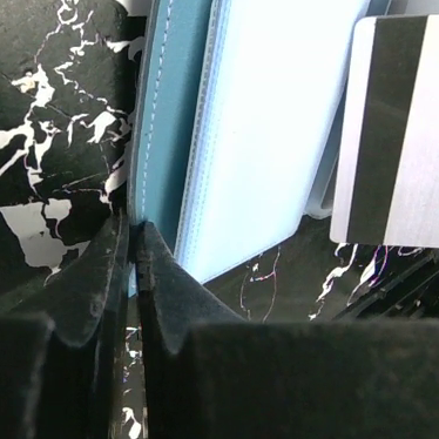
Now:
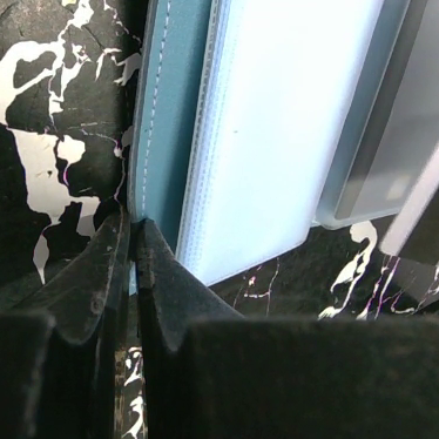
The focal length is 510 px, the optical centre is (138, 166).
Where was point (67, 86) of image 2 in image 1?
[42, 158]
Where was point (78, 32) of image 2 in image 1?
[42, 110]
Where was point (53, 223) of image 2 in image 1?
[54, 272]
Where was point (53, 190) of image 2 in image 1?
[48, 246]
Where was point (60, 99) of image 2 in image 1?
[38, 170]
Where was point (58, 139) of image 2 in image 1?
[43, 203]
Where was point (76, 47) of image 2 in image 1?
[44, 123]
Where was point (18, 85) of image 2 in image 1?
out of view
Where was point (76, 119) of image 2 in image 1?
[58, 182]
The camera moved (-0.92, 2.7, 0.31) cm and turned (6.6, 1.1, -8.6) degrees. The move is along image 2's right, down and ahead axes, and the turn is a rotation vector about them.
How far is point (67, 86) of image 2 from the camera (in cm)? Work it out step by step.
In image 1: (42, 158)
Lens distortion: small
With the camera's turn undone = (42, 158) rotated by (-6.6, -1.1, 8.6) degrees = (29, 202)
Shift in y = 202 − 86 = 116 px
Pixels from centre = 202 − 166 = 36 px
Depth = (focal length × move down − pixels from centre × move ahead) / shift = (510 × 2.7 − 36 × 0.31) / 116 = (1377 − 11.16) / 116 = 1365.84 / 116 = 11.8 cm
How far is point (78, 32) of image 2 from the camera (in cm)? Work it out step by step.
In image 1: (42, 110)
Lens distortion: small
With the camera's turn undone = (42, 110) rotated by (-6.6, -1.1, 8.6) degrees = (38, 154)
Shift in y = 154 − 32 = 122 px
Pixels from centre = 154 − 166 = -12 px
Depth = (focal length × move down − pixels from centre × move ahead) / shift = (510 × 2.7 − (-12) × 0.31) / 122 = (1377 − (-3.72)) / 122 = 1380.72 / 122 = 11.3 cm
